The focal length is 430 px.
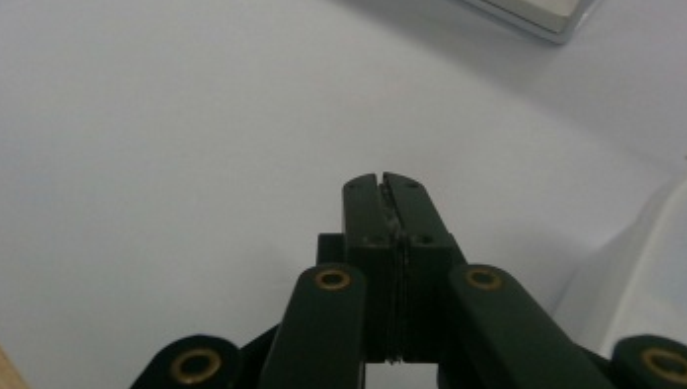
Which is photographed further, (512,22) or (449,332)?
(512,22)

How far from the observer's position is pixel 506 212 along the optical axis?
0.18 metres

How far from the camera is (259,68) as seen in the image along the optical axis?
0.22 metres

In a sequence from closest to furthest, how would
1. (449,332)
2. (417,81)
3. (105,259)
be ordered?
(449,332), (105,259), (417,81)

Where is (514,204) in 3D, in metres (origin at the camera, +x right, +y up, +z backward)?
(0.071, -0.004, -0.179)

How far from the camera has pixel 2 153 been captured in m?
0.20

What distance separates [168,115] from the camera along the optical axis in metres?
0.21

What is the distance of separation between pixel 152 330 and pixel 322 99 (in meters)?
0.12

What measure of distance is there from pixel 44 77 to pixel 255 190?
0.14 m

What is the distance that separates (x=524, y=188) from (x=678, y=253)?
0.06 m

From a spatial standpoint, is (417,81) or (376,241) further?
(417,81)

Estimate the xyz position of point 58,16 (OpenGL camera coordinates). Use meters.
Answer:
(-0.165, 0.103, -0.244)

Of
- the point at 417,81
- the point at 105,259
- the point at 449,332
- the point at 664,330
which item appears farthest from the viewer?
the point at 417,81

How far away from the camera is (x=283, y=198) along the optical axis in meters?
0.19

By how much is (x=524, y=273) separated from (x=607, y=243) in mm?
36

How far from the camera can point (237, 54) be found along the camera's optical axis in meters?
0.22

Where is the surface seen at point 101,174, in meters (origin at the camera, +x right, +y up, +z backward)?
(-0.112, 0.009, -0.197)

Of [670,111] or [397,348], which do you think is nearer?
[397,348]

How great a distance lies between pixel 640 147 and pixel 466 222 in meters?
0.09

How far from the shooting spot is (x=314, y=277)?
7.3 cm

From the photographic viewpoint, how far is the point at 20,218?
0.19 metres

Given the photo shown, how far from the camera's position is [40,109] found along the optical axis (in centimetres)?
21.5

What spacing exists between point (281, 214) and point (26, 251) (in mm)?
110
